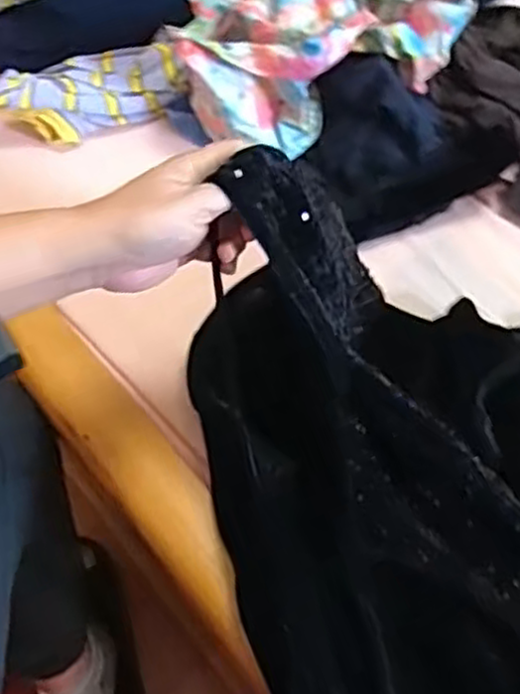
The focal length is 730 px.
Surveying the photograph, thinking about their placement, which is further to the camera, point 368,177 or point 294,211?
point 368,177

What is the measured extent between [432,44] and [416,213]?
190 mm

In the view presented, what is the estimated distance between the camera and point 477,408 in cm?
72.0

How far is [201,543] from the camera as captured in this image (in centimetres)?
64.9

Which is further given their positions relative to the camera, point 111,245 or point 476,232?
point 476,232

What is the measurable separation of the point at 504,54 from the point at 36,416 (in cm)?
67.4

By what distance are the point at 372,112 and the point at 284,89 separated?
0.108m

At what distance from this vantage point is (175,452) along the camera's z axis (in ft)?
2.193

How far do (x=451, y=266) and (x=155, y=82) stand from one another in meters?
0.420

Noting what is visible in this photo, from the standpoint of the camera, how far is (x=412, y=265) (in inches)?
31.92

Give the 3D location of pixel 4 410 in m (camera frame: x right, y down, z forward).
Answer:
(-0.233, 0.056, 0.693)

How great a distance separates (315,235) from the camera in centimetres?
53.9

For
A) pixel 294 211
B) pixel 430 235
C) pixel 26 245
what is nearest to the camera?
pixel 26 245

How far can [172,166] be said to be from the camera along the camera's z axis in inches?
18.38

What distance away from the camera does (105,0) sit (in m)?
0.876

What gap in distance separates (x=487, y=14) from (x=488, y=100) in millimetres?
132

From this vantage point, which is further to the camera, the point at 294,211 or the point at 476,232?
the point at 476,232

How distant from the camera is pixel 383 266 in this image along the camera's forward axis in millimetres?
810

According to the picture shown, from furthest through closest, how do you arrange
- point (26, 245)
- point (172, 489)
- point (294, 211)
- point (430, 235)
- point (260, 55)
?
point (430, 235)
point (260, 55)
point (172, 489)
point (294, 211)
point (26, 245)

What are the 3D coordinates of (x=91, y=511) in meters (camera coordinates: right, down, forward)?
(-0.239, 0.231, 1.093)

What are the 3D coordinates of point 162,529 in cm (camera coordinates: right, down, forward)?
(-8.3, 15.4, 65.2)

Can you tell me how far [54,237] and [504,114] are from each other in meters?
0.610

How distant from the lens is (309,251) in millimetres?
546
